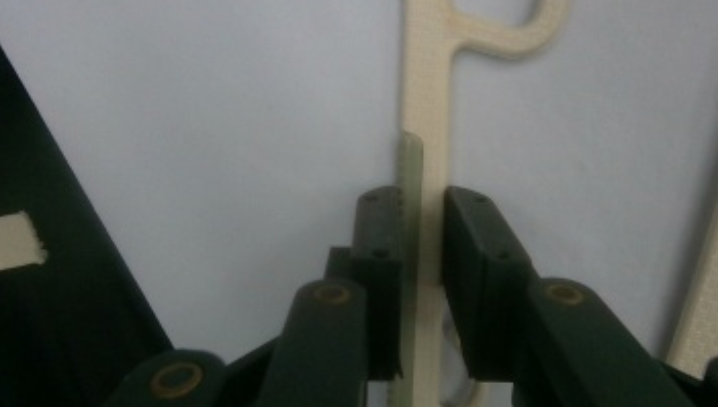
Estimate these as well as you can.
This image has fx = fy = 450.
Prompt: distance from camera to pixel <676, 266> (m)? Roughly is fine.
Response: 0.11 m

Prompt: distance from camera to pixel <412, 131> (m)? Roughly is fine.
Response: 0.09 m

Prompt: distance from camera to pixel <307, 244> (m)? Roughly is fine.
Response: 0.11 m

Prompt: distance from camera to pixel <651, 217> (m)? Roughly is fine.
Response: 0.11 m

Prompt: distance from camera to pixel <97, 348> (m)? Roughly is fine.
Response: 0.12 m

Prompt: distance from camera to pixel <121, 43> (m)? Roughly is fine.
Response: 0.11 m

